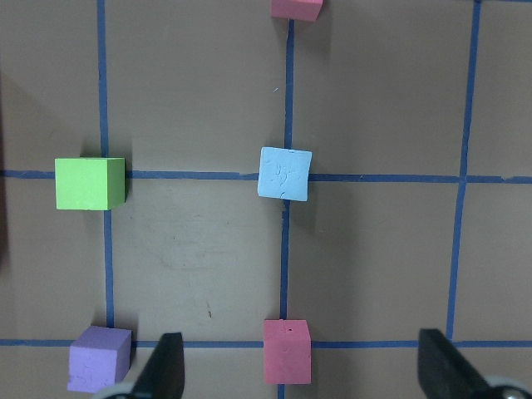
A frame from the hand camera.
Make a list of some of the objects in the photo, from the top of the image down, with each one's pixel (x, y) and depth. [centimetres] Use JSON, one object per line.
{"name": "light blue block", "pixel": [283, 173], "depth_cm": 46.8}
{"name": "green block", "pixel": [85, 184], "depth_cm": 45.8}
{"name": "pink block", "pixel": [287, 343], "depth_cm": 49.4}
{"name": "purple block", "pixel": [99, 359], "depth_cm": 49.0}

